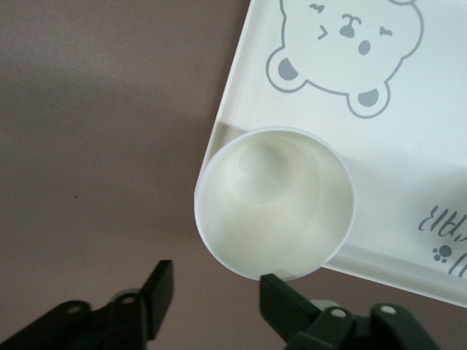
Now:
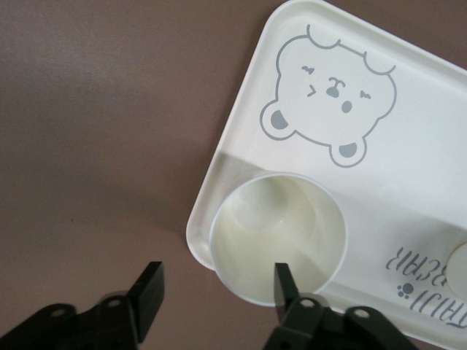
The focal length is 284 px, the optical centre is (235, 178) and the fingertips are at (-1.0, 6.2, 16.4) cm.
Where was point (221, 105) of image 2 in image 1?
[221, 57]
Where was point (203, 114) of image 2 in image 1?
[202, 71]
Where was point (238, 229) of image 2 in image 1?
[238, 203]
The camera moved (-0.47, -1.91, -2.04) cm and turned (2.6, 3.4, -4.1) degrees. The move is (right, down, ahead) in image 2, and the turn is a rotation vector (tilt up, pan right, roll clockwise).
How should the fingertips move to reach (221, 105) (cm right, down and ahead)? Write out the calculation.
Match in image 1: (221, 57)
Lens distortion: small
With the camera's turn undone = (221, 57) rotated by (-2.6, -3.4, 4.1) degrees = (213, 70)
Shift in y = 70 - 105 = -35 px
Pixels from centre = 70 - 178 = -108 px
Depth = (focal length * move down - pixels from centre * move ahead) / shift = (284 * (-1.91) - (-108) * (-2.04)) / (-35) = (-542.44 - 220.32) / (-35) = -762.76 / (-35) = 21.8 cm
Right of the camera = (x - centre x) * depth / focal length = (221 - 235) * 21.8 / 284 = -1.1 cm
Down from the camera = (y - centre y) * depth / focal length = (105 - 178) * 21.8 / 284 = -5.6 cm
Offset = (right, down, depth) - fingertips = (-1.1, -5.6, 21.8) - (-1.0, 6.2, 16.4) = (-0.1, -11.8, 5.4) cm
Between the fingers? no
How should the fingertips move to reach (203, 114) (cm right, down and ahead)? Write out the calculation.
Match in image 1: (202, 71)
Lens distortion: small
With the camera's turn undone = (202, 71) rotated by (-2.6, -3.4, 4.1) degrees = (193, 82)
Shift in y = 82 - 114 = -32 px
Pixels from centre = 82 - 178 = -96 px
Depth = (focal length * move down - pixels from centre * move ahead) / shift = (284 * (-1.91) - (-96) * (-2.04)) / (-32) = (-542.44 - 195.84) / (-32) = -738.28 / (-32) = 23.1 cm
Right of the camera = (x - centre x) * depth / focal length = (203 - 235) * 23.1 / 284 = -2.6 cm
Down from the camera = (y - centre y) * depth / focal length = (114 - 178) * 23.1 / 284 = -5.2 cm
Offset = (right, down, depth) - fingertips = (-2.6, -5.2, 23.1) - (-1.0, 6.2, 16.4) = (-1.6, -11.4, 6.7) cm
Between the fingers? no
